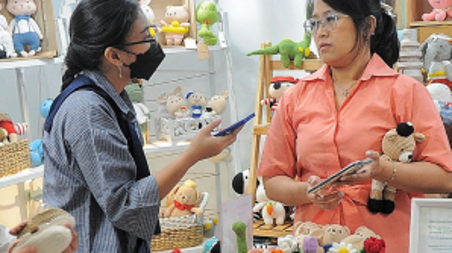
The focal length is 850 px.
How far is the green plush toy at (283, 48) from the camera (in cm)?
429.3
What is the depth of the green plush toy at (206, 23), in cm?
446.5
